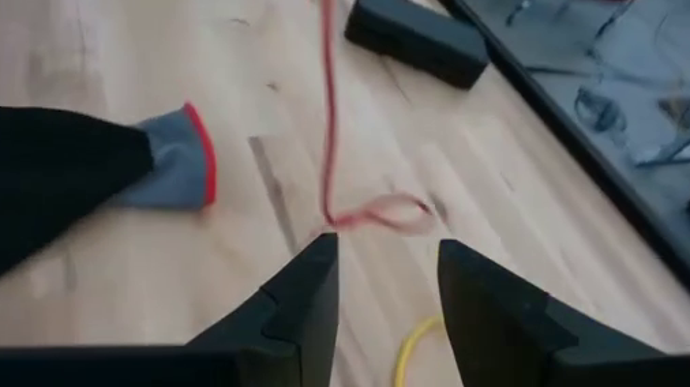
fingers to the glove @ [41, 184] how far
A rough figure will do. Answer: 9 inches
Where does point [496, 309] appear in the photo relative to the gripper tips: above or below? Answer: below
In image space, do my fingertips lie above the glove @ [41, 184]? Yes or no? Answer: no
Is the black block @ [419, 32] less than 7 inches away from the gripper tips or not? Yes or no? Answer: no
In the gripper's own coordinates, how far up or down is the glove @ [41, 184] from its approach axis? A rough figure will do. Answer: 1 inch down
